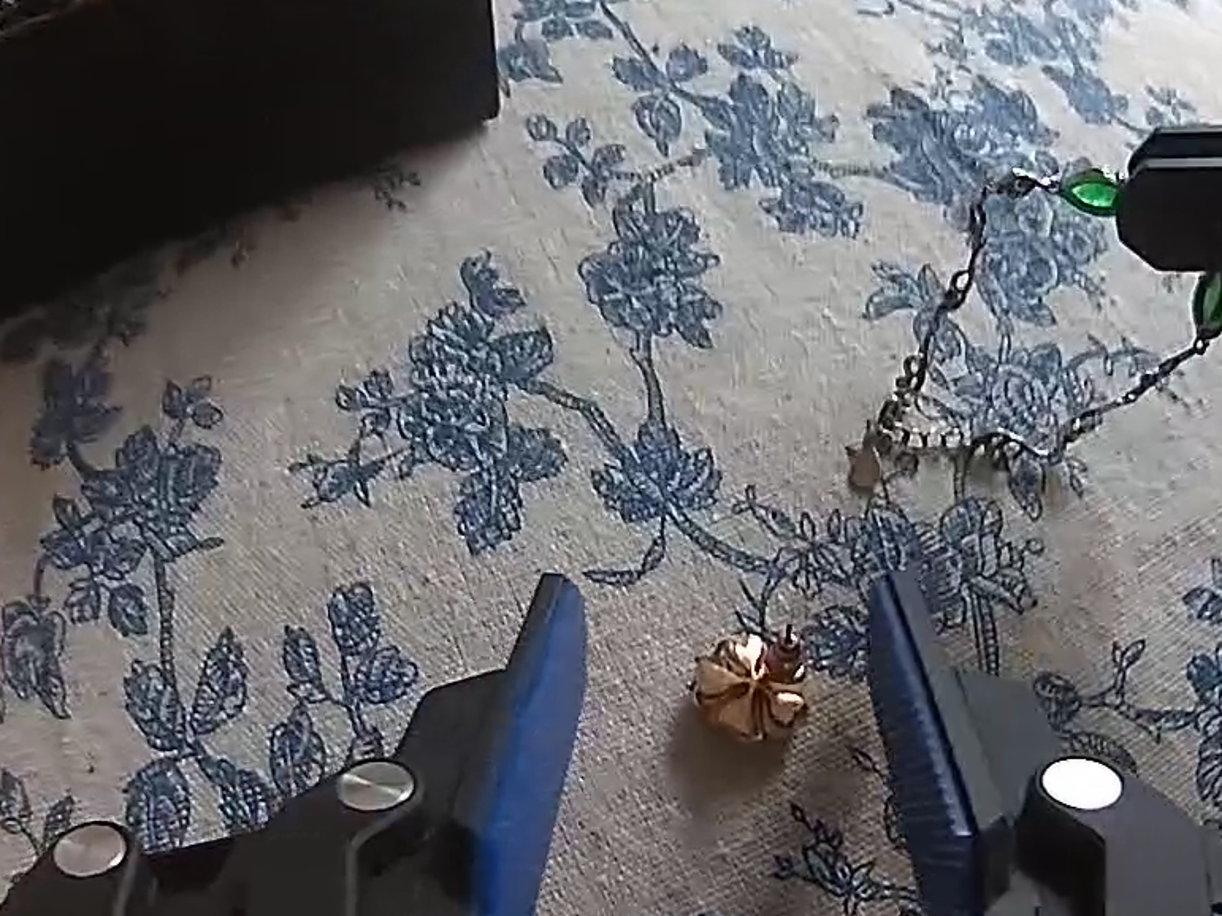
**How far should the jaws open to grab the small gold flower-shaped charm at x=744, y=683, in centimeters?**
1.4 centimeters

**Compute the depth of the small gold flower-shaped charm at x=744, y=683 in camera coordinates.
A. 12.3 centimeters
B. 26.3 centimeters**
A

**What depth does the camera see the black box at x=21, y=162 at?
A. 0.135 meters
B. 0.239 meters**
A

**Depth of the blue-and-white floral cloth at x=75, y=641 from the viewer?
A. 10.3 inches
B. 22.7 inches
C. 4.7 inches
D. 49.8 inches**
C

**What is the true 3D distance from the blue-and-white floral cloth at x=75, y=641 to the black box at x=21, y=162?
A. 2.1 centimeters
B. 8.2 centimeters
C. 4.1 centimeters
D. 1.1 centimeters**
B

